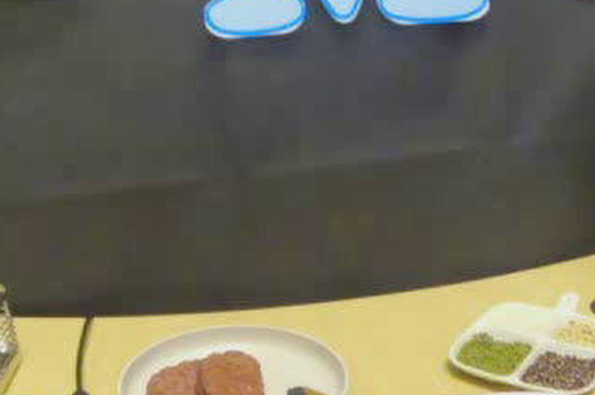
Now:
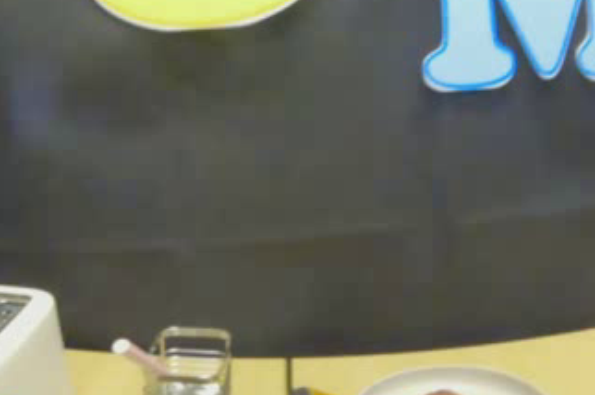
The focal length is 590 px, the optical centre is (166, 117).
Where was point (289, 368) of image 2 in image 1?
[87, 327]
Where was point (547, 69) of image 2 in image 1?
[344, 13]
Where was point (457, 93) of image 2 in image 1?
[243, 40]
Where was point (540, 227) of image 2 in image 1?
[346, 177]
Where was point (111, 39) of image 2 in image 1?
out of view
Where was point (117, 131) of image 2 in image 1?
out of view
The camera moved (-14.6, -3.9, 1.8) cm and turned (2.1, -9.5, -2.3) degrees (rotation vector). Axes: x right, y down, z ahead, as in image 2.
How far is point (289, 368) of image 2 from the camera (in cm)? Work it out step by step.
In image 1: (87, 327)
Lens distortion: too large to triangulate
Depth by eye: about 64.3 cm
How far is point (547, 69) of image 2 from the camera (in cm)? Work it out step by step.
In image 1: (344, 13)
Lens distortion: too large to triangulate
Depth by eye: about 62.6 cm
